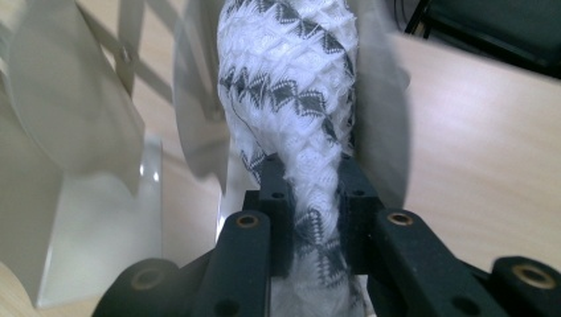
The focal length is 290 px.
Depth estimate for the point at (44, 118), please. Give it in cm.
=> It's 13.3 cm away.
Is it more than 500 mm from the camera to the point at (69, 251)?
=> nope
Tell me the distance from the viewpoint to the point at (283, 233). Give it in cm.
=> 7.8 cm from the camera.
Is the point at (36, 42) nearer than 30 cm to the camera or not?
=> yep
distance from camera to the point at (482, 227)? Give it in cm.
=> 23.7 cm.
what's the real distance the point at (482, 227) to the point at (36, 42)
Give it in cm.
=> About 32.2 cm.
